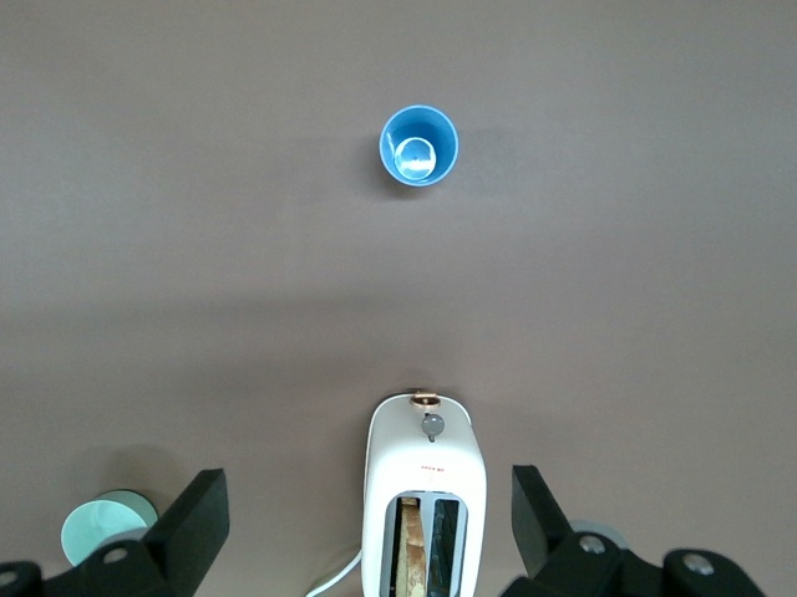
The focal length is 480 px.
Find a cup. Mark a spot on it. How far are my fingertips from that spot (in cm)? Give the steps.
Where the fingertips would meet: pixel (369, 475), depth: about 16.4 cm
Cup: pixel (419, 142), depth: about 58.7 cm
Forward = object depth - fingertip depth = 58.7 - 16.4 = 42.3 cm
Right of the fingertips: about 3.2 cm
Down from the fingertips: about -25.3 cm
Straight-line distance = sqrt(forward^2 + right^2 + down^2) = sqrt(42.3^2 + 3.2^2 + (-25.3)^2) = 49.4 cm
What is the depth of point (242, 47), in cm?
58.6
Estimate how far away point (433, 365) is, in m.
0.653
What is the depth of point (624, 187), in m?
0.614
